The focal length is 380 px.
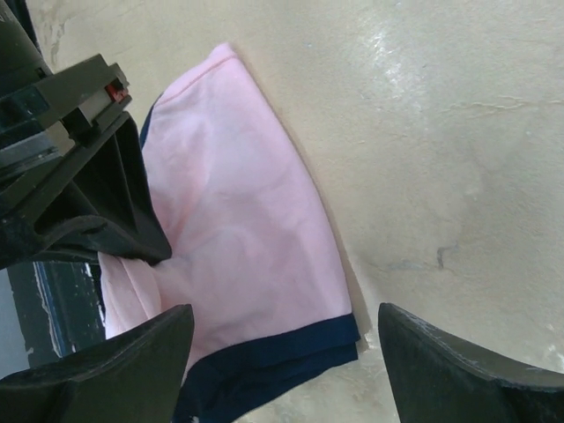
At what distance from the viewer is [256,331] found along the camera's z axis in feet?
0.81

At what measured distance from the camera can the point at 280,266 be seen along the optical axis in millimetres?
244

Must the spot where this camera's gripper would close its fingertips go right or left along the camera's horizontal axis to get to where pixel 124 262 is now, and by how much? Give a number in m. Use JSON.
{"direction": "left", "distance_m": 0.069}

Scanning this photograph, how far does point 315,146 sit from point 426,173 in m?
0.07

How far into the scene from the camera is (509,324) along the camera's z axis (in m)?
0.19

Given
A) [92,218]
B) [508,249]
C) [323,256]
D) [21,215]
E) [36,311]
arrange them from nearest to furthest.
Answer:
1. [21,215]
2. [92,218]
3. [508,249]
4. [323,256]
5. [36,311]

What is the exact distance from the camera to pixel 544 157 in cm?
18.8

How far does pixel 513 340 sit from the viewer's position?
192 mm

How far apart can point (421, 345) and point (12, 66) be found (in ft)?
0.44

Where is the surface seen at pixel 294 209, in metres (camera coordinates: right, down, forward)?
(0.008, -0.001, 0.242)

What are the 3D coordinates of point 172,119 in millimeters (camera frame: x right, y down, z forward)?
(-81, -68, 283)

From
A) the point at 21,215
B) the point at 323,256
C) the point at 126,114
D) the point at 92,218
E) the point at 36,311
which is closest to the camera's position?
the point at 21,215

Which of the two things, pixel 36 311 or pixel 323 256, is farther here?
pixel 36 311

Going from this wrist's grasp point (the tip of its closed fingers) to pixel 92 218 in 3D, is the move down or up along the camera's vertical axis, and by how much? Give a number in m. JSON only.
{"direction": "up", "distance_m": 0.036}

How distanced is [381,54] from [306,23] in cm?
5.7

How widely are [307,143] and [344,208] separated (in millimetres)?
49

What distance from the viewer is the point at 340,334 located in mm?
227

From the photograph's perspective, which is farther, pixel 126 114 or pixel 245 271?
pixel 245 271

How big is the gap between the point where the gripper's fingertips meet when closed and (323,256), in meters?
0.09

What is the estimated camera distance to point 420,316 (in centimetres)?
21.3

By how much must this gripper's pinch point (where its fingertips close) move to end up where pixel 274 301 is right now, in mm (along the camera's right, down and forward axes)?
(-5, 20, 97)

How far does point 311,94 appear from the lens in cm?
24.6

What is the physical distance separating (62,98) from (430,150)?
17.9 cm

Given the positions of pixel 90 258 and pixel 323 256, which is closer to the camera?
pixel 90 258

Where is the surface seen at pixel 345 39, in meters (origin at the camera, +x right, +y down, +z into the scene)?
(0.040, -0.106, 0.236)

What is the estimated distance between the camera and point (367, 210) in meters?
0.23

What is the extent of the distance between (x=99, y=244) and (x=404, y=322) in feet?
0.36
